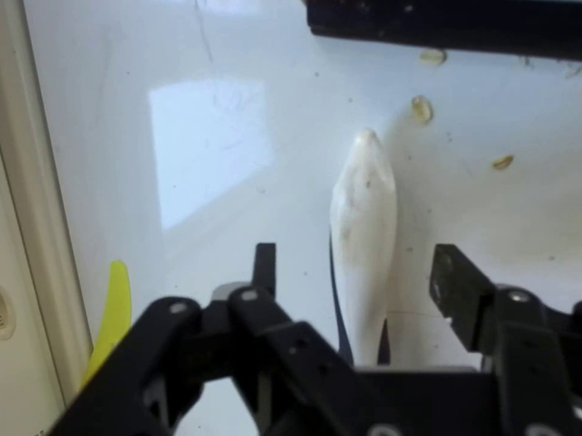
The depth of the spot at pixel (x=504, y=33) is 145 millimetres.
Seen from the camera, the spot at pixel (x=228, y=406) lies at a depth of 290 millimetres.
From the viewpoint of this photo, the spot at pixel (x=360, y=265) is 176 millimetres away.
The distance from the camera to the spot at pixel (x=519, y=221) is 170 millimetres.
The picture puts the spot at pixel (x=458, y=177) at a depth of 173 millimetres.
